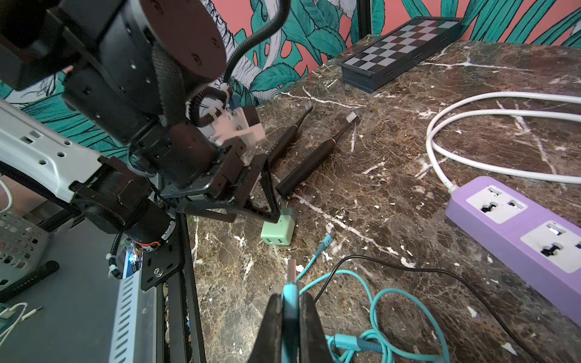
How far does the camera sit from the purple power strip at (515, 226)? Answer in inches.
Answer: 7.4
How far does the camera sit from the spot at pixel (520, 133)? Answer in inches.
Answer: 10.8
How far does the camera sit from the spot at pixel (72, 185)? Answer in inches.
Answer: 10.1
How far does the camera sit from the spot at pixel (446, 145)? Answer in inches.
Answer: 11.9
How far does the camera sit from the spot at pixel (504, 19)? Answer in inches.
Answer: 16.2
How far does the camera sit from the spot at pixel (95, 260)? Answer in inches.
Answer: 16.2
